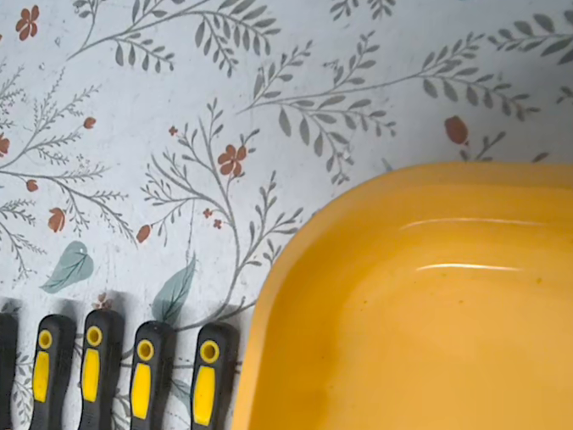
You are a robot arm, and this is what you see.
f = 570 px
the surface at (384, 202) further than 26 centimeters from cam no
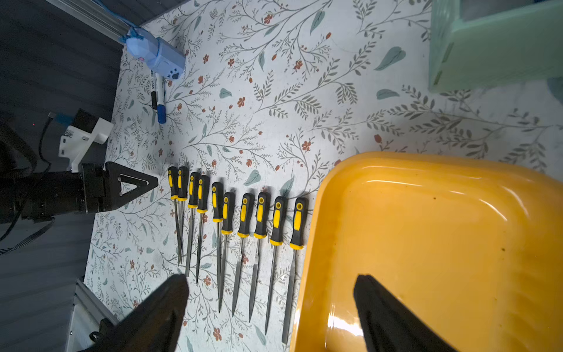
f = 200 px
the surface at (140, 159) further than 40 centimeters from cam yes
